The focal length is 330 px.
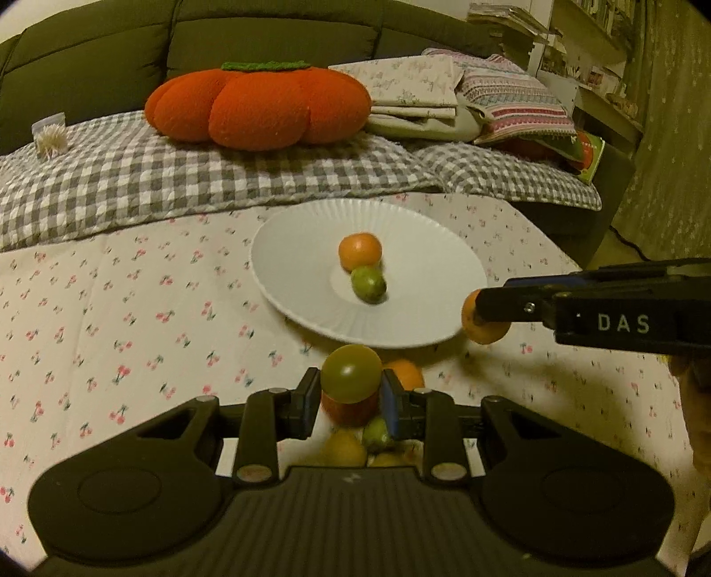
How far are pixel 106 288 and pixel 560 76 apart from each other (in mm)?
1772

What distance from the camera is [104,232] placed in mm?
315

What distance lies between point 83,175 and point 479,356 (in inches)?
19.86

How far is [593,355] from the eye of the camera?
28.3 centimetres

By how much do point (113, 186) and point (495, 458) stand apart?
1.471ft

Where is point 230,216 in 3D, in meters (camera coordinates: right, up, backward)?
(-0.144, 0.098, -0.371)

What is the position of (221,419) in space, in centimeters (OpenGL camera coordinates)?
(-4.0, -3.8, -9.3)

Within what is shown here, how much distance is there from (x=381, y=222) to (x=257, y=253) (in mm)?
148

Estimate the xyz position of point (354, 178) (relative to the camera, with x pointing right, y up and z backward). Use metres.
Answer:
(0.004, 0.165, -0.436)

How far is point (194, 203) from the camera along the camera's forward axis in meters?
0.353

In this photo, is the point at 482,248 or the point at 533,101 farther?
the point at 533,101

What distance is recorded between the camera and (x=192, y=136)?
14.13 inches

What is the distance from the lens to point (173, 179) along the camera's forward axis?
0.346 metres

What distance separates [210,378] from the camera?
21.7 centimetres

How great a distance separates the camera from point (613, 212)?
2.603 ft

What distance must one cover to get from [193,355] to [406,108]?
59.4 centimetres

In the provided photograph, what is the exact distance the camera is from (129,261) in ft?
0.966

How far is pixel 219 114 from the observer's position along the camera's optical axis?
33.1cm

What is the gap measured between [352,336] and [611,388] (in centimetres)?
27.5

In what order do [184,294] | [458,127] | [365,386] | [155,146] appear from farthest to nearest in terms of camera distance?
[458,127] > [155,146] > [184,294] > [365,386]

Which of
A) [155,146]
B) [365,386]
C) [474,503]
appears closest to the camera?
[474,503]

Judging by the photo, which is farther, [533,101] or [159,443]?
[533,101]

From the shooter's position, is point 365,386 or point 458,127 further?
point 458,127
